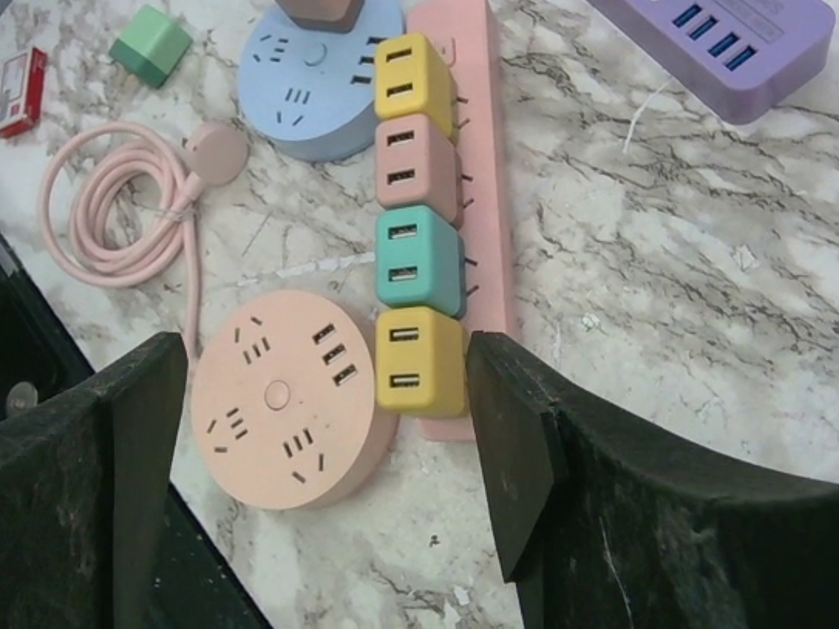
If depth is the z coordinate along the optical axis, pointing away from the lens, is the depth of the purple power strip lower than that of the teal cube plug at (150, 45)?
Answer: yes
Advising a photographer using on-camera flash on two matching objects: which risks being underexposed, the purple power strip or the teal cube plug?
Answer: the teal cube plug
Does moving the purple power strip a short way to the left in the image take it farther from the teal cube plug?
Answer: no
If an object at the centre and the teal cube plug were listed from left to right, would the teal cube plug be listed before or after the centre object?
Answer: before
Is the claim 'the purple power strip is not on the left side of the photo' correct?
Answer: yes
